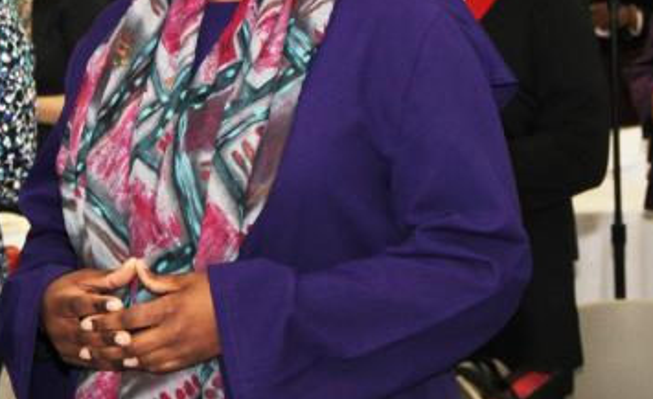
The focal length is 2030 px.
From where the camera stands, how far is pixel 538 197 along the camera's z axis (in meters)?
4.36

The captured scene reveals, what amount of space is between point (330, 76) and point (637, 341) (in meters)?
2.29

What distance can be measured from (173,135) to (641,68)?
3753 millimetres

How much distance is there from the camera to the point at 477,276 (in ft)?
6.96

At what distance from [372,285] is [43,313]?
40 centimetres

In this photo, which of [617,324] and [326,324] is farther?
[617,324]

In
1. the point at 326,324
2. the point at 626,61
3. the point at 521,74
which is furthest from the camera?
the point at 626,61

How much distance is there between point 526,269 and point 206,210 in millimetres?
351

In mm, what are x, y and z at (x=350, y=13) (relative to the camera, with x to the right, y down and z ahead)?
(26, -201, 2195)

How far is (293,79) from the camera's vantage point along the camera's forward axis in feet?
7.10

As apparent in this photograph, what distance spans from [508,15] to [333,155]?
2.21 meters

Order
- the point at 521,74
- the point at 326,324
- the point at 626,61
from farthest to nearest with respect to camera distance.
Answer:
the point at 626,61 → the point at 521,74 → the point at 326,324

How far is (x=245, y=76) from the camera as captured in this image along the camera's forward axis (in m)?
2.18

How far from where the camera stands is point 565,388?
450 centimetres

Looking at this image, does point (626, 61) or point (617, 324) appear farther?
point (626, 61)

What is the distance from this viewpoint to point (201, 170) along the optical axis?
7.13 feet

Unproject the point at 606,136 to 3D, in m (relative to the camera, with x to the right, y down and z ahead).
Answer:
(0.60, -0.13, 4.33)

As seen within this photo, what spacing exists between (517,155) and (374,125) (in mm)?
2117

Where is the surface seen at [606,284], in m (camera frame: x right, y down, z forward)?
(0.85, 0.26, 6.14)

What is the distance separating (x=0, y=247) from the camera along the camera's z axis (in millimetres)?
3611

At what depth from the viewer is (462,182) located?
6.98 feet

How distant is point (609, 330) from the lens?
4.34 metres

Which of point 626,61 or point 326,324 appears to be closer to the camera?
point 326,324
